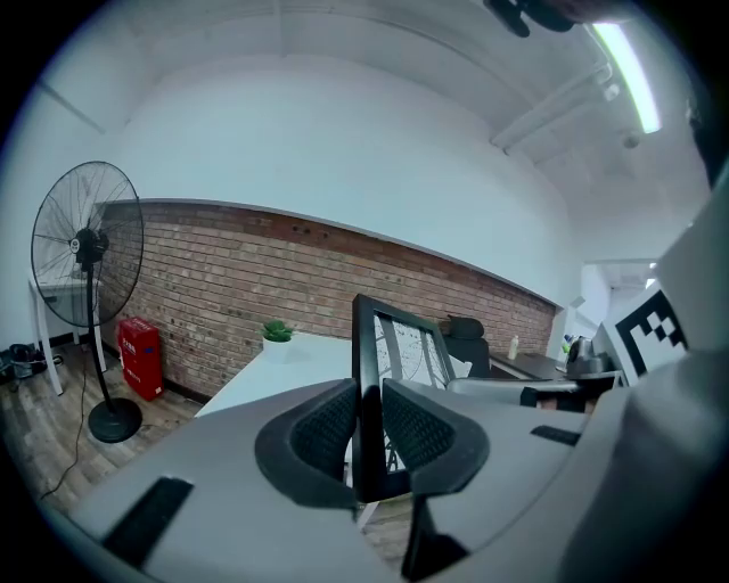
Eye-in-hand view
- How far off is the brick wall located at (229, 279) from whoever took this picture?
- 36.5 in
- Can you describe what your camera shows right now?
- My gripper is holding a black-framed object in a room with a low brick wall, a white table with a small potted plant, a black standing fan and a red box on the floor.
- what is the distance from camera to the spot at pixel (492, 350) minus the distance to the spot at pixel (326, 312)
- 13.0 in
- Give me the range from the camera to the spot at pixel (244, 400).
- 14.0 in
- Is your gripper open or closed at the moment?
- It is closed around a black-framed object.
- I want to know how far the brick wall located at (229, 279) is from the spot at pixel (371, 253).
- 37.0 in
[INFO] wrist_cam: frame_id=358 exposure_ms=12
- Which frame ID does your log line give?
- Frame 358
